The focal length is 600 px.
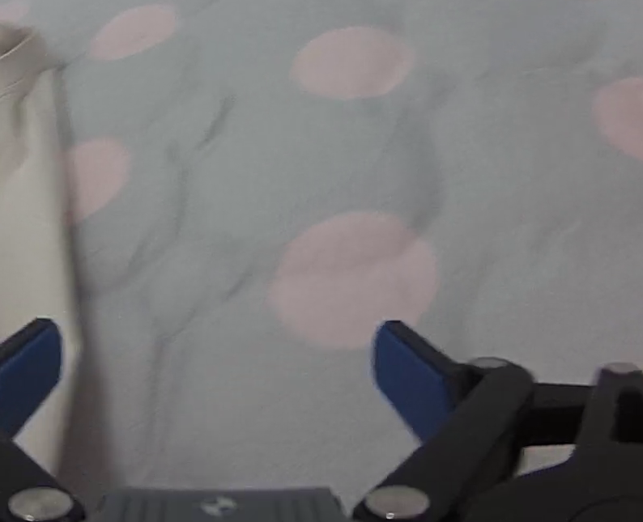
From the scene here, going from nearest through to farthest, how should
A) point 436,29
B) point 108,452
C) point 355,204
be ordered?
point 108,452 < point 355,204 < point 436,29

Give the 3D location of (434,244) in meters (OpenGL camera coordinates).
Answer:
(0.050, 0.006, -0.266)

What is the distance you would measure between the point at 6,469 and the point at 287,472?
0.17 meters

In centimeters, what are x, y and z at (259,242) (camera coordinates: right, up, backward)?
(-2.9, 0.9, -28.4)

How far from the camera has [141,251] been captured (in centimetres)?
29.2

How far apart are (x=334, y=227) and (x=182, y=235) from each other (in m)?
0.07

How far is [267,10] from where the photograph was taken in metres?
0.40

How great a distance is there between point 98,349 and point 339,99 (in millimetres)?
185

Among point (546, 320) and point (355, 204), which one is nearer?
point (546, 320)

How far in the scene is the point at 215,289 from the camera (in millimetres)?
273

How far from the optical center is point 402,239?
272 millimetres

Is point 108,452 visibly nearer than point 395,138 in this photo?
Yes

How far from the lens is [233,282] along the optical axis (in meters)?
0.27

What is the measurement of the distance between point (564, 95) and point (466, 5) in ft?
0.35

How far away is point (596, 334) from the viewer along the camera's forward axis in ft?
0.75

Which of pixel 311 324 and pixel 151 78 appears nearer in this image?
pixel 311 324

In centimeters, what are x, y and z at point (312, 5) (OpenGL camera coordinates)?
(-0.3, 17.5, -39.4)

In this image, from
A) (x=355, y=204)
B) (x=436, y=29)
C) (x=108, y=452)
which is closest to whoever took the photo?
(x=108, y=452)

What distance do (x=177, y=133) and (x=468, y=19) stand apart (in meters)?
0.20

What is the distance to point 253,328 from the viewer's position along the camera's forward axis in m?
0.26

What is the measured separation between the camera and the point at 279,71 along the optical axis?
0.35m

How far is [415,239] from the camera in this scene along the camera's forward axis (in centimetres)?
27.0

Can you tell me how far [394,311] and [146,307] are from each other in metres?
0.11
